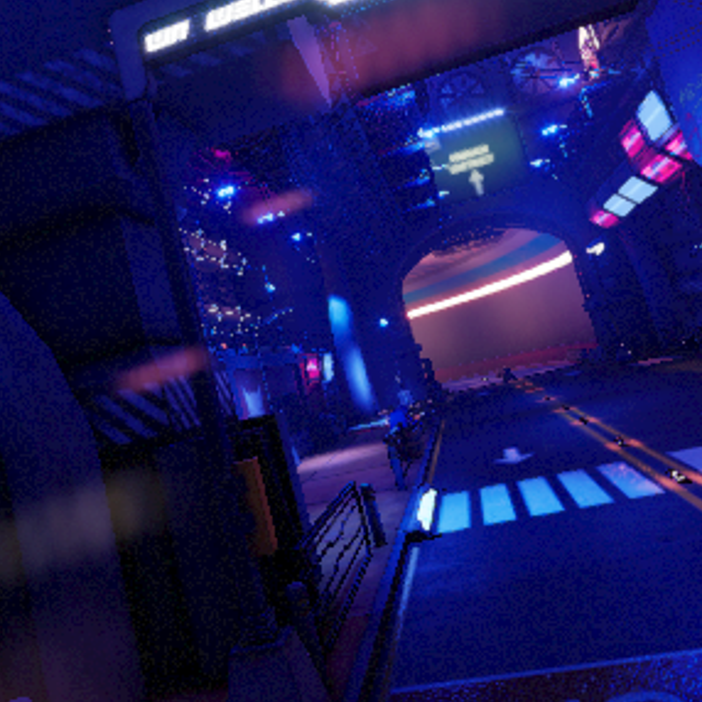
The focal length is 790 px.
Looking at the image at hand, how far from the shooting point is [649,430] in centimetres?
2230

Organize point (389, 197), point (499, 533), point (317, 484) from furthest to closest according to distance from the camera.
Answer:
point (389, 197)
point (317, 484)
point (499, 533)

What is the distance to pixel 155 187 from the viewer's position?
7641mm

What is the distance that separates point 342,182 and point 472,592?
2516 cm

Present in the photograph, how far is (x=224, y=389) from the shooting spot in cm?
1235

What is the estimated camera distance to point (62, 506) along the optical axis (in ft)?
26.7

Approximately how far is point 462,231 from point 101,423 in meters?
52.2

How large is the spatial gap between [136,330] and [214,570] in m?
3.25

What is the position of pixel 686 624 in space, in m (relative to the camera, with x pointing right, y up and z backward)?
(3.28, -2.71, -8.92)

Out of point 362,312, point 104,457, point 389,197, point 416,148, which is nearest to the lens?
point 104,457

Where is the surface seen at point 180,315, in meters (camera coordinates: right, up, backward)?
(-1.73, 0.37, -7.62)

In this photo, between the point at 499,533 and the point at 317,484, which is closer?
the point at 499,533

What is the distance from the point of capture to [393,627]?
10.6m

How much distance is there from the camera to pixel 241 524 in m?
7.55

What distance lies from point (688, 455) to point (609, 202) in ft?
112

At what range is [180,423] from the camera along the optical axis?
10.1m

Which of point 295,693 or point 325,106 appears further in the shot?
point 325,106

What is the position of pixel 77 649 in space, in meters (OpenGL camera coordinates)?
(-2.85, -3.03, -8.01)

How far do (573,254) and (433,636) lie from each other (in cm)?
5429

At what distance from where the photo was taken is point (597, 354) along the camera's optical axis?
56.4m

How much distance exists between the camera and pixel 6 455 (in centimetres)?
808

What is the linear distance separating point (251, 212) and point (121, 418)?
162 ft

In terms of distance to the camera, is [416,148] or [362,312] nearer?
[416,148]
